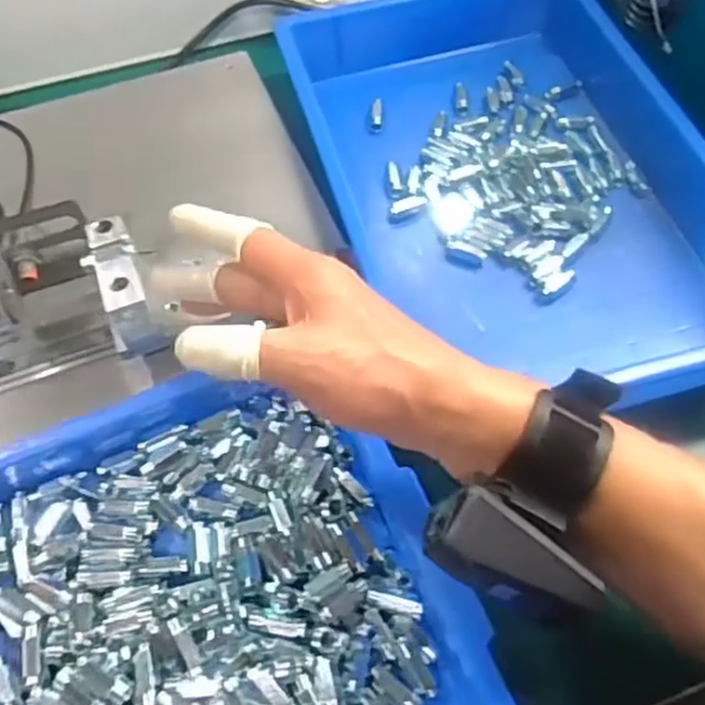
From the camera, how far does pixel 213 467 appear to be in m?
0.427

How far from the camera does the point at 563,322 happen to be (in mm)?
483

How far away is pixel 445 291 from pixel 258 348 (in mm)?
212

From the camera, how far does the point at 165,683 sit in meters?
0.364

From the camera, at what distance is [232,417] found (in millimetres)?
437

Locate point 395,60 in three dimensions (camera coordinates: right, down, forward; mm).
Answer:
(36, -245, 602)

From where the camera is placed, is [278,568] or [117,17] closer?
[278,568]

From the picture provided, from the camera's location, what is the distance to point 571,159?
0.527 metres

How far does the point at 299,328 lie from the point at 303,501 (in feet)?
0.438

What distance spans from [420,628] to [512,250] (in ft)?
0.809

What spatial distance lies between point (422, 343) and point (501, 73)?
35.8 centimetres

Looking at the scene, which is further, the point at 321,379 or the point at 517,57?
the point at 517,57

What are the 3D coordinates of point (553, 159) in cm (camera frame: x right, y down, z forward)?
(14.7, -14.1, 53.1)

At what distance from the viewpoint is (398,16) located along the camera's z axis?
581 mm

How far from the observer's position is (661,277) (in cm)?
48.9

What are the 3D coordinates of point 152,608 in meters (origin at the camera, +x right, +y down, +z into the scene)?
(-0.098, 0.125, 0.380)

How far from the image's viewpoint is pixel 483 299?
48.9 centimetres

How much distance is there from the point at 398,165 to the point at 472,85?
10.4 centimetres

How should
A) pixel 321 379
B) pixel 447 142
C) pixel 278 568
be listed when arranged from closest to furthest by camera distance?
pixel 321 379 < pixel 278 568 < pixel 447 142

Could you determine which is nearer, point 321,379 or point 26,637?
point 321,379

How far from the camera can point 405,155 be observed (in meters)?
0.549

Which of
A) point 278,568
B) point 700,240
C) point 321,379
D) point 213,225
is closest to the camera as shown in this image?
point 321,379

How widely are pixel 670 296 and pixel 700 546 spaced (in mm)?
220
